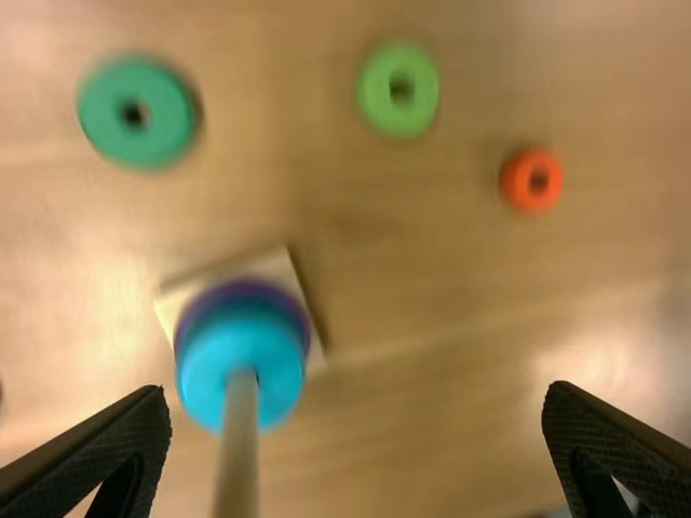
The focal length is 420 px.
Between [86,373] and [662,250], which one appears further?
[662,250]

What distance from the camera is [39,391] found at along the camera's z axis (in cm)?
25.5

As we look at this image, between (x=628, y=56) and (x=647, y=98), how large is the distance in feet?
0.118

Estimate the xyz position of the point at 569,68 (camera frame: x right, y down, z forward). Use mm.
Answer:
(157, -134, 297)

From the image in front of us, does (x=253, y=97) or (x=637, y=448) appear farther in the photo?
(x=253, y=97)

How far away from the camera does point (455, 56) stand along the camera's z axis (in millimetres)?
276

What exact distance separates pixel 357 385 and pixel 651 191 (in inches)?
11.01

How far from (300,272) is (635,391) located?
322 millimetres

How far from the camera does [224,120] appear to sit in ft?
0.822

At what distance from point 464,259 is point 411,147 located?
0.295 ft

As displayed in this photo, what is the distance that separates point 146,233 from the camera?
25.3 cm

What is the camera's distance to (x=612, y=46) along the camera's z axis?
302mm

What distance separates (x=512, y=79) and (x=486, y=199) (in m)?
0.083

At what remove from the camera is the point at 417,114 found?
25.8cm

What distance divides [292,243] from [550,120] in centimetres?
20.4

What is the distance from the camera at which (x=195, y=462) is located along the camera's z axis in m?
0.287

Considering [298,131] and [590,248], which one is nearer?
[298,131]

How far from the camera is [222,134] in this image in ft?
0.827

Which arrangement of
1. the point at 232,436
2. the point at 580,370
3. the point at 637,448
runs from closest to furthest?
the point at 637,448
the point at 232,436
the point at 580,370

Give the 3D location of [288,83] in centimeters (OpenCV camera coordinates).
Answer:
(-3.7, -10.5, 25.5)

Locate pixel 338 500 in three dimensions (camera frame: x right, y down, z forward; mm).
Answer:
(-8, 186, 320)

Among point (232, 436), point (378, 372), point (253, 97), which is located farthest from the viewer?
point (378, 372)

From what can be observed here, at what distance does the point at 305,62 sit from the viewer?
10.03 inches
